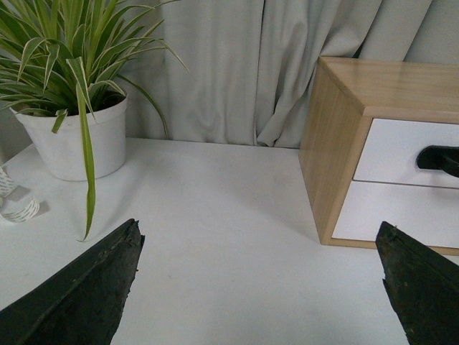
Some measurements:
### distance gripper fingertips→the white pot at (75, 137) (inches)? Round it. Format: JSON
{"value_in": 17}

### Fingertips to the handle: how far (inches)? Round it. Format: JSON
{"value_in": 12}

